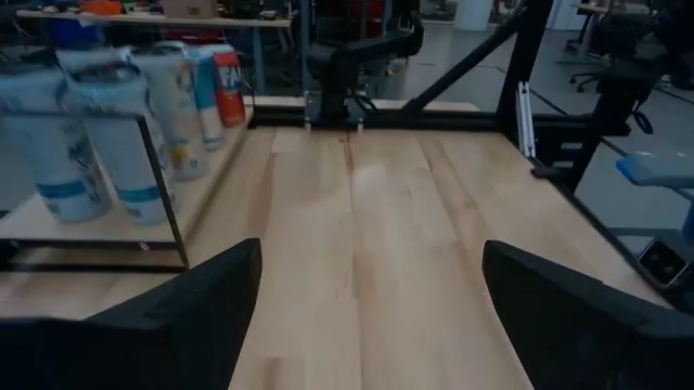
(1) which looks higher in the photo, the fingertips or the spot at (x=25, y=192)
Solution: In the photo, the spot at (x=25, y=192) appears higher than the fingertips.
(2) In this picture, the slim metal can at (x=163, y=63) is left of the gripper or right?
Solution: The answer is left.
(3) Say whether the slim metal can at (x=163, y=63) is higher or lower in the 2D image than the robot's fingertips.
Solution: The slim metal can at (x=163, y=63) is higher in the 2D image.
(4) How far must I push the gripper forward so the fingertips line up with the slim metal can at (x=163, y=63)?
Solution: Close to 30.2cm.
